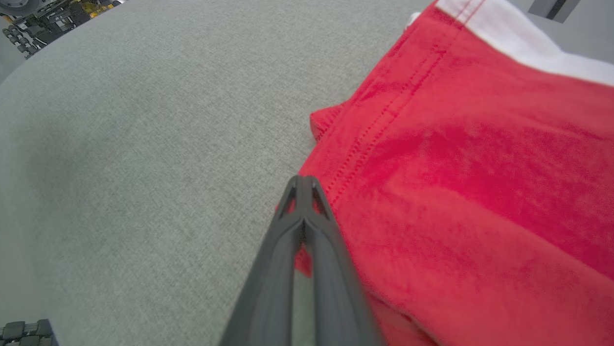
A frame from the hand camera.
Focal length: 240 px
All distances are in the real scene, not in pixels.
The straight-line distance between point 47,252 and point 173,66 is 0.163 m.
The straight-line distance between point 191,60 and point 473,86 is 0.211 m.
The straight-line distance between point 156,41 and point 238,122 is 0.159 m.
In terms of distance to the camera, between point 238,122 and point 473,86 the larger belongs to point 238,122.
Of point 47,252 and point 156,41, the more distant from the viewpoint is point 156,41.
In this image, the depth of point 451,69 is roughly 0.116 m.
The picture puts point 191,60 at a depth of 0.205 m.
